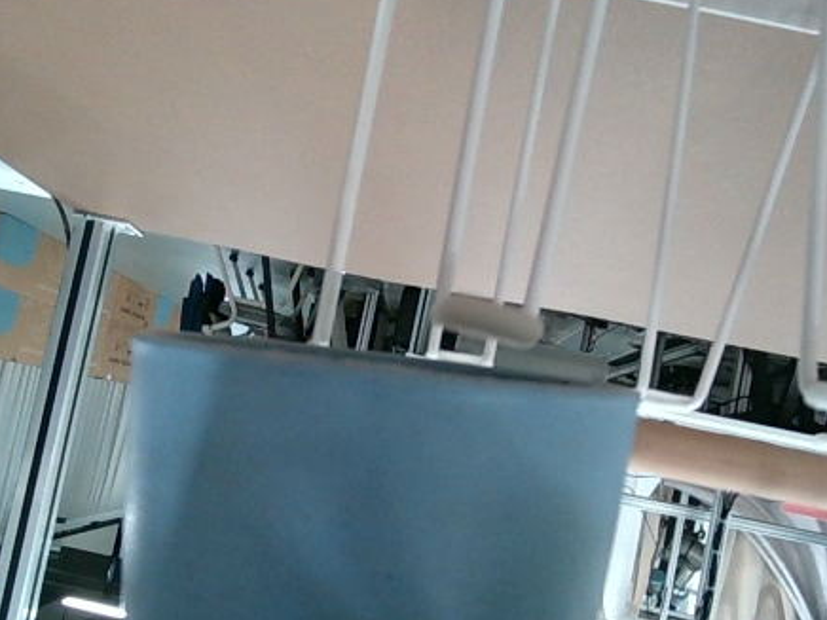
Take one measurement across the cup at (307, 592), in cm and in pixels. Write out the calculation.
Real size: about 6.3 cm
Endpoints: (124, 584), (595, 607)
Apparent size = sqrt((595 - 124)^2 + (607 - 584)^2) = 472 px
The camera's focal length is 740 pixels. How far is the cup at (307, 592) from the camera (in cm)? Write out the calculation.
Depth = focal length * real size / apparent size = 740 * 6.3 / 472 = 9.9 cm
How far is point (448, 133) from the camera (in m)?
0.43
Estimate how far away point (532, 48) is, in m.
0.33
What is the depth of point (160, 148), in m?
0.57
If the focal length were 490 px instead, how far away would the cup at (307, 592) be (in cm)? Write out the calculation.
Depth = focal length * real size / apparent size = 490 * 6.3 / 472 = 6.5 cm
